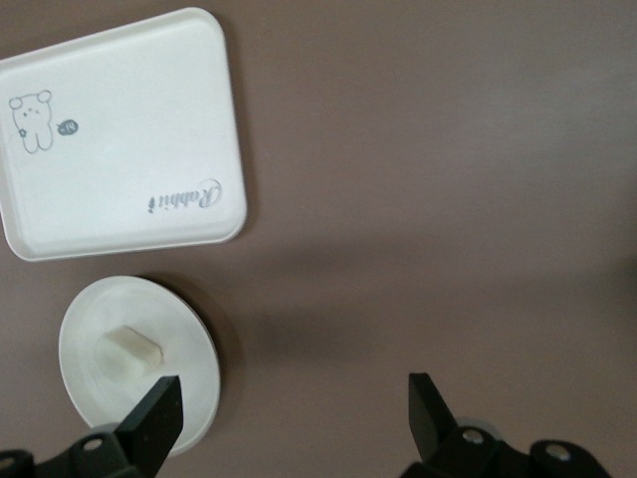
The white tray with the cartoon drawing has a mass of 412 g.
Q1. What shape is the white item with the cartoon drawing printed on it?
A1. It is a rectangle with rounded corners.

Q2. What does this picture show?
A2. It shows a robot gripper's black fingers over a brownish surface that holds a white tray and a round white dish with a pale block on it.

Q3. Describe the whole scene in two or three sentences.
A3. A white rectangular tray with a cartoon animal drawing and some lettering lies on a plain brownish surface. Below it is a round white dish with a small pale block on it. Two black gripper fingers reach in from the bottom edge of the view.

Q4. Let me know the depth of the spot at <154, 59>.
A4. 36.5 centimetres

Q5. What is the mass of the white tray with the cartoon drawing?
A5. 412 g

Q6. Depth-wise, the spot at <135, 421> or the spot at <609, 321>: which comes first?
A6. the spot at <135, 421>

